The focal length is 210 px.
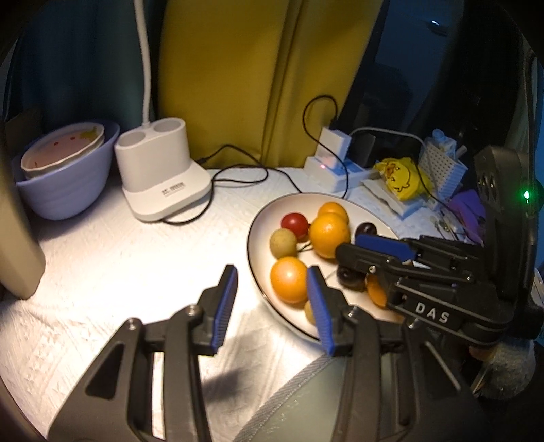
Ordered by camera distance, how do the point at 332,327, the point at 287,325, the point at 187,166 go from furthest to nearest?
1. the point at 187,166
2. the point at 287,325
3. the point at 332,327

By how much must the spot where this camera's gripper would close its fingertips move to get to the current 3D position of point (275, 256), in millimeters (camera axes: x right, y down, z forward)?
(5, -2, 55)

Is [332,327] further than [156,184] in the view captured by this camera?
No

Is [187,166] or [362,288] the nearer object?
[362,288]

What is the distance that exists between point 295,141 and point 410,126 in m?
0.42

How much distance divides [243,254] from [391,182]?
27.4 cm

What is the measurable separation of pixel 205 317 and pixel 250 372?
79 millimetres

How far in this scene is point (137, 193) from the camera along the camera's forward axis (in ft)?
0.68

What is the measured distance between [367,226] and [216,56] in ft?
0.85

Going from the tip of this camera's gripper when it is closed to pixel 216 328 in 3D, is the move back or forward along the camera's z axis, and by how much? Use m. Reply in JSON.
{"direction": "back", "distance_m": 0.059}

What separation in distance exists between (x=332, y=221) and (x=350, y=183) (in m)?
0.17

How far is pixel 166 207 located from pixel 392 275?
211 millimetres

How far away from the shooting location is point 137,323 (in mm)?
65

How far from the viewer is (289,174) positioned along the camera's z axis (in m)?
0.33

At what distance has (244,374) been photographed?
114mm

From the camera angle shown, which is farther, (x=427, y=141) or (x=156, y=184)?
(x=427, y=141)

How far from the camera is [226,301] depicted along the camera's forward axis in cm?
8.9

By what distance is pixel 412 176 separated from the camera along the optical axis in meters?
0.29

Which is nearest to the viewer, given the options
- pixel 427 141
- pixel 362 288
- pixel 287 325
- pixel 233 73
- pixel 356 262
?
pixel 287 325

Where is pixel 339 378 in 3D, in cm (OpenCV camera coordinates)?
(5.2, 12.1, 11.8)

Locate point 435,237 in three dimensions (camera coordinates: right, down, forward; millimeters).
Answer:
(157, 17, 152)

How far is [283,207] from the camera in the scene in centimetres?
22.1

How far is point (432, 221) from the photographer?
1.026 feet

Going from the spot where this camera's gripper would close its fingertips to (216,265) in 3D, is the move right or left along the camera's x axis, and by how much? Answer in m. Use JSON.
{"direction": "left", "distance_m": 0.048}

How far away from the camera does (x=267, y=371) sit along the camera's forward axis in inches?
4.70

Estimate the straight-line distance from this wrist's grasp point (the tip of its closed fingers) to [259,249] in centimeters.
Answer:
5.0

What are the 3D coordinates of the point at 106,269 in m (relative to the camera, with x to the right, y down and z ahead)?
(-0.149, 0.044, 0.142)
